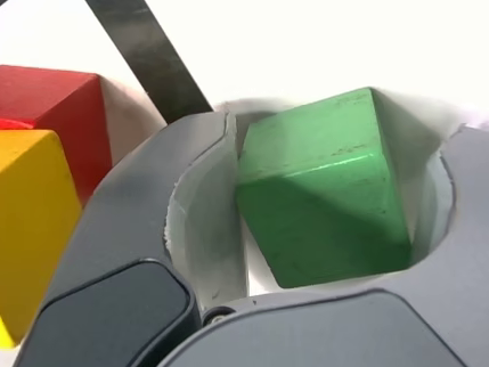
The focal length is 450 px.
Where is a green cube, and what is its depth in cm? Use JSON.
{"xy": [325, 188], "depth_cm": 10.9}
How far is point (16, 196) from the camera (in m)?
0.10
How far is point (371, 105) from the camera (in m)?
0.12
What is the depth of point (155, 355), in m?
0.06
